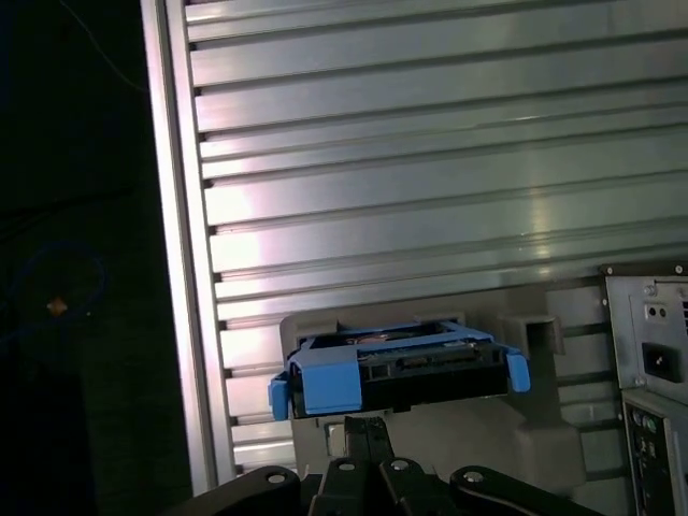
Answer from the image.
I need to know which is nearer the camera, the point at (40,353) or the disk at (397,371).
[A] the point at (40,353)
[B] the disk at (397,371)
B
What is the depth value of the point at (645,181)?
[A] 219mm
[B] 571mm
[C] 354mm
C
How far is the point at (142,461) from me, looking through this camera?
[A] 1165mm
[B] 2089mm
A
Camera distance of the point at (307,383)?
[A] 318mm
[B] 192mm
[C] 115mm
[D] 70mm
B
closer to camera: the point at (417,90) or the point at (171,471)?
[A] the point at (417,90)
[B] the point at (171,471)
A
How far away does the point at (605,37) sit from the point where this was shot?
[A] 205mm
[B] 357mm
B
